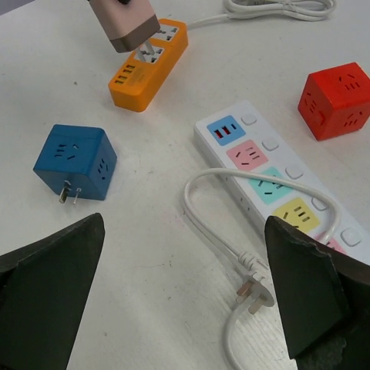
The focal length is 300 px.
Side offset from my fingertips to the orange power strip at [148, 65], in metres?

left by 0.060 m

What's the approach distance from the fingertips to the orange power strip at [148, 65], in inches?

12.0 in

